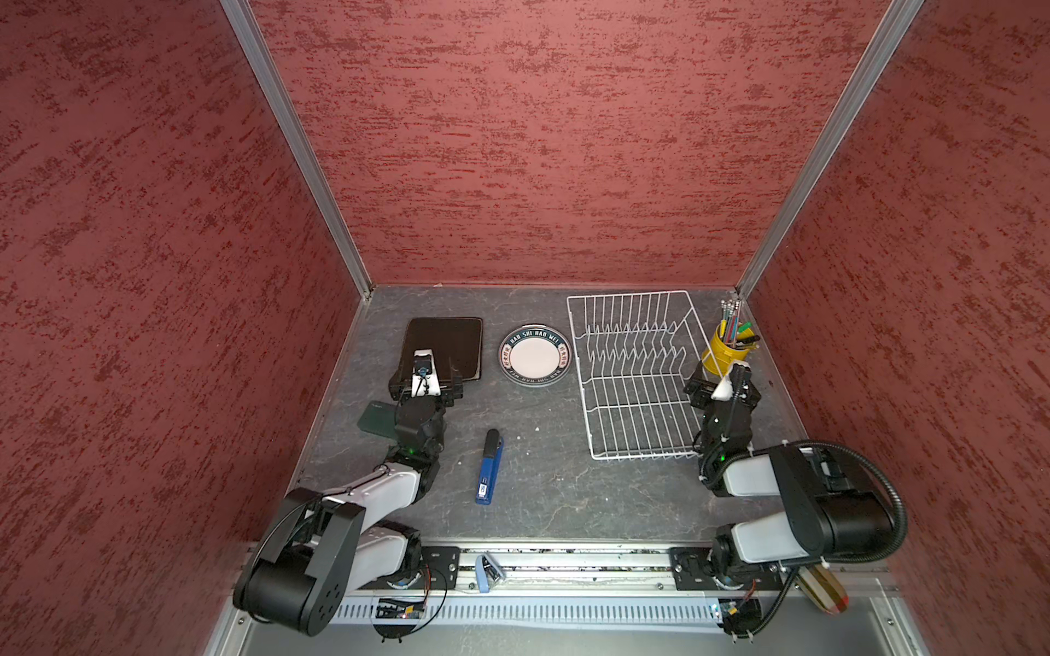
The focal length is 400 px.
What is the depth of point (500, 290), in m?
1.25
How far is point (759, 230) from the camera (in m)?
1.14
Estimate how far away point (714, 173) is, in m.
0.99
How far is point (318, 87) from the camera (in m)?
0.84
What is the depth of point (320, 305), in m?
1.03
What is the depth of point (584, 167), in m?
0.97
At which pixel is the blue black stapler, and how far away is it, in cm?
(494, 443), 87.1 cm
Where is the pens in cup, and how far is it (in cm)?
(735, 333), 100.5 cm
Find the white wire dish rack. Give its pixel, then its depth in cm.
(639, 373), 102.0 cm
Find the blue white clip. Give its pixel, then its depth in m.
(486, 572), 0.727 m
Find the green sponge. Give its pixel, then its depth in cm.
(394, 421), 63.5 cm
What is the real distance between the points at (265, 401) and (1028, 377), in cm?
127.7
